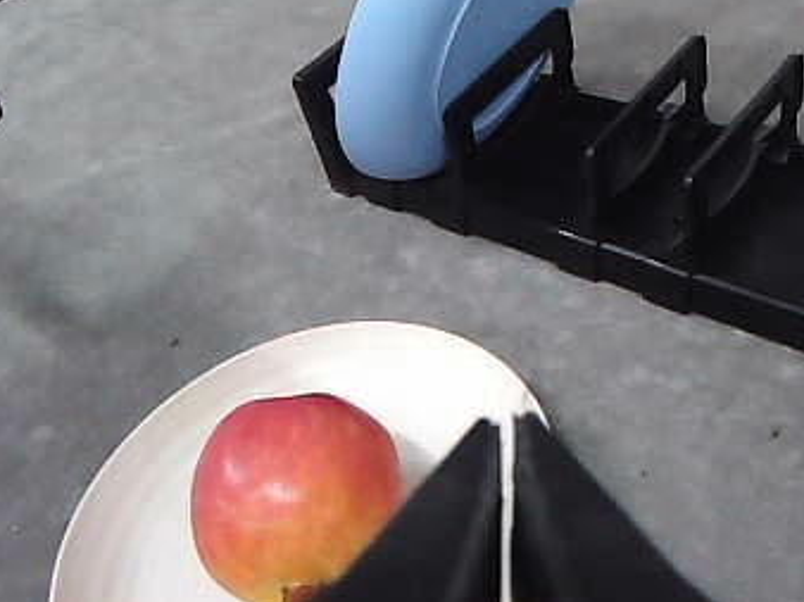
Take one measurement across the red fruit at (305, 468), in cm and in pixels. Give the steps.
Actual size ≈ 7.5 cm
Endpoints: (213, 574), (357, 410)
Size in the image = √((357 − 213)² + (574 − 410)²) = 218 px
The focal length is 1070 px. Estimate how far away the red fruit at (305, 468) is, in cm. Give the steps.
Distance = focal length × actual size / size in the image = 1070 × 7.5 / 218 = 36.8 cm
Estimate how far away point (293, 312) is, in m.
0.550
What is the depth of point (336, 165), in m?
0.604
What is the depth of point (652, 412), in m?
0.458
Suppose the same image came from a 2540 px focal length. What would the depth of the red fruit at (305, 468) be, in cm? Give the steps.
Distance = focal length × actual size / size in the image = 2540 × 7.5 / 218 = 87.4 cm
